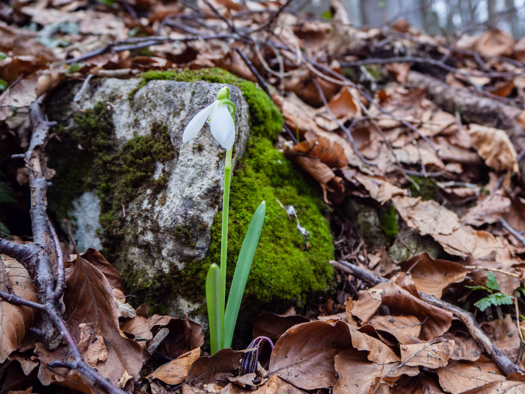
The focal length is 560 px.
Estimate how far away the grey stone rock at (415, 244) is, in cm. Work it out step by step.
Opposite edges: (388, 253), (441, 246)
Physical size ~ 4.4 cm
Size in the image = sqrt((441 - 388)**2 + (253 - 246)**2) = 53 px
Depth = focal length * physical size / size in the image = 560 * 4.4 / 53 = 46.5 cm
